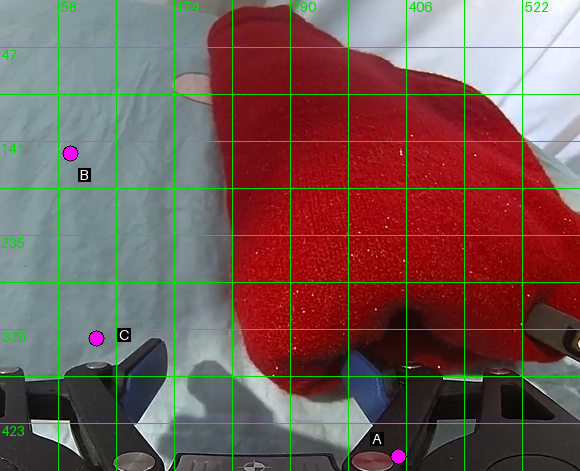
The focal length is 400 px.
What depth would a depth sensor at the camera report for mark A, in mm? 63
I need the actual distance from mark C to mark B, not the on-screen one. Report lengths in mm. 122
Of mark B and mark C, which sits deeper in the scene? mark B
